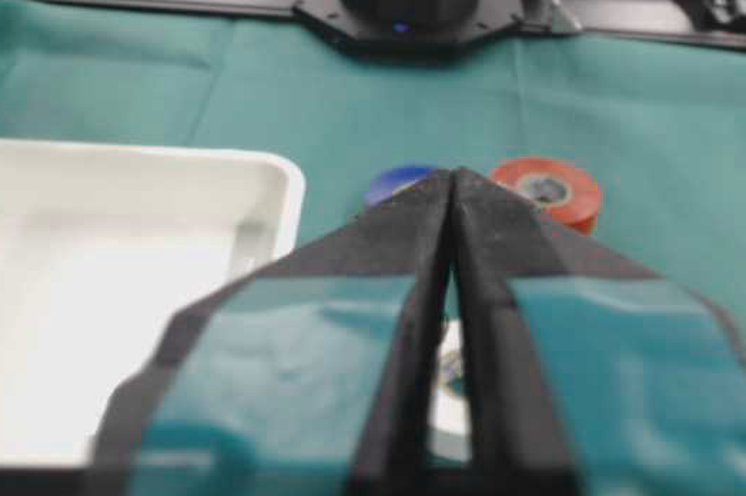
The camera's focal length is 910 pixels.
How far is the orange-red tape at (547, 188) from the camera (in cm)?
61.2
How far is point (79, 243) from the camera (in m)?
0.536
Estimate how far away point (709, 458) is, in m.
0.087
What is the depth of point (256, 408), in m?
0.090
